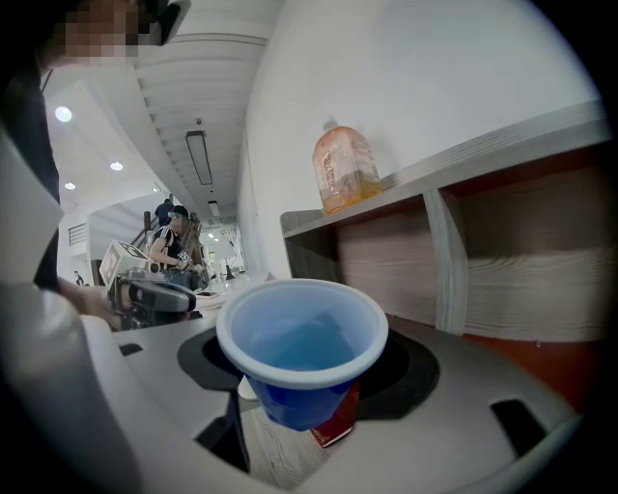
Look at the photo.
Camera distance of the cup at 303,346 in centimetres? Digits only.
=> 10.2
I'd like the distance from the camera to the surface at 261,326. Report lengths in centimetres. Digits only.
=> 9.5
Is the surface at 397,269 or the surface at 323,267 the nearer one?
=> surface at 397,269
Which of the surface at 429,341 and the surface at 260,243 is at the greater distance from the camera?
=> surface at 260,243
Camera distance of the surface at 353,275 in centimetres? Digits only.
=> 35.0
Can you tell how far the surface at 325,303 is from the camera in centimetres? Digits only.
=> 10.2
